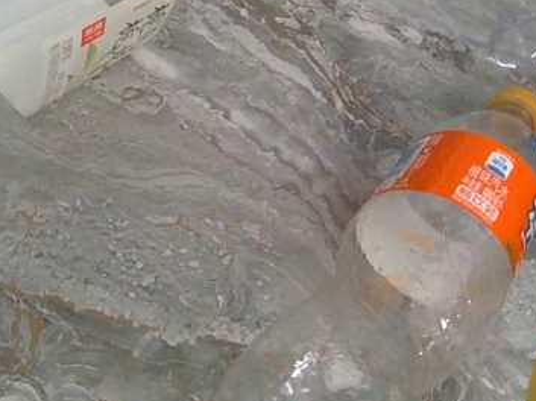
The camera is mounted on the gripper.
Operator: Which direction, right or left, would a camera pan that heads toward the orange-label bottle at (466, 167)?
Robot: Right.
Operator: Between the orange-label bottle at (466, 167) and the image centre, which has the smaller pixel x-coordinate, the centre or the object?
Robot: The centre.
